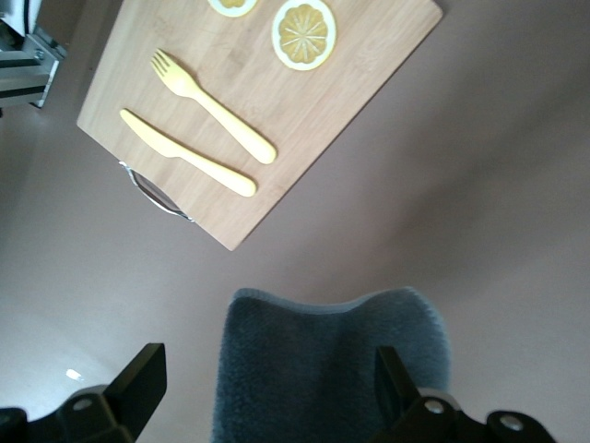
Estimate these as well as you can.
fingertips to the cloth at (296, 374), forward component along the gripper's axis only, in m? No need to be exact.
~0.02 m
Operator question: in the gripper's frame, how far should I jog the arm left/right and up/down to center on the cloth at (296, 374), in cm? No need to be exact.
1 cm to the right, 2 cm down
